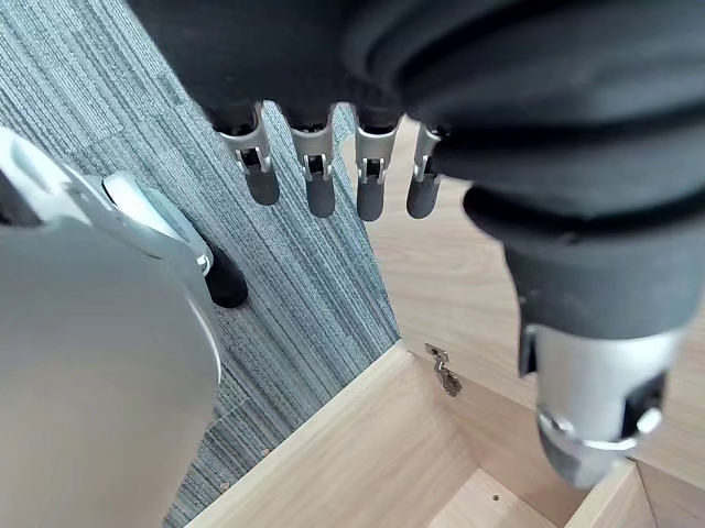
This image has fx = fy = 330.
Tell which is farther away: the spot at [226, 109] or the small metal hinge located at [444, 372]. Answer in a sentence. It would be the small metal hinge located at [444, 372].
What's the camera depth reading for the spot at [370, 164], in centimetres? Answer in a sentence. I'd estimate 14.8 cm.
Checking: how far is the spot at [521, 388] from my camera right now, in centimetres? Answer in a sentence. The depth is 44.7 cm.
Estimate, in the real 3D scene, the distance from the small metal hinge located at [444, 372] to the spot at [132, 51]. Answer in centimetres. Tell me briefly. Approximately 72.7 cm.
